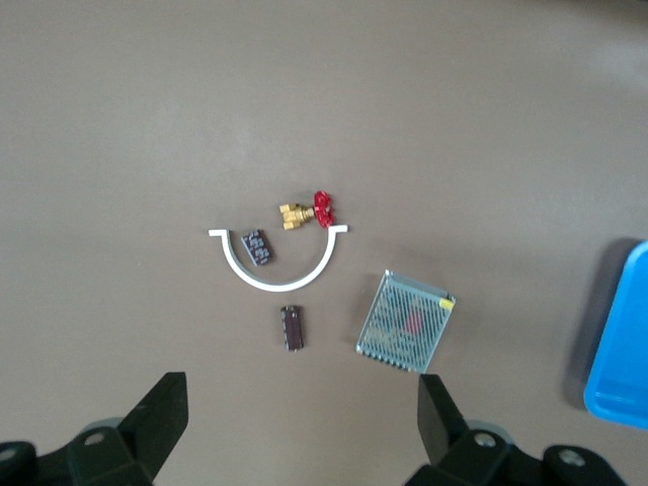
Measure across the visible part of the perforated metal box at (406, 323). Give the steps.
Real span ≈ 10.4 cm
Edge pixels: (369, 309), (439, 336)
Span in pixels = √((439 - 369)² + (336 - 309)²) = 75 px
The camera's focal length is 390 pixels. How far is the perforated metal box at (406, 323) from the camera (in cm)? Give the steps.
Distance = focal length × real span / span in pixels = 390 × 10.4 / 75 = 54.1 cm
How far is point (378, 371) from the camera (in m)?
0.596
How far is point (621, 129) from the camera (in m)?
0.537
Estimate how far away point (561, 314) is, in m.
0.572
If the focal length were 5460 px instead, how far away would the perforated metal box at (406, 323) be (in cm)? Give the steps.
Distance = focal length × real span / span in pixels = 5460 × 10.4 / 75 = 757.1 cm
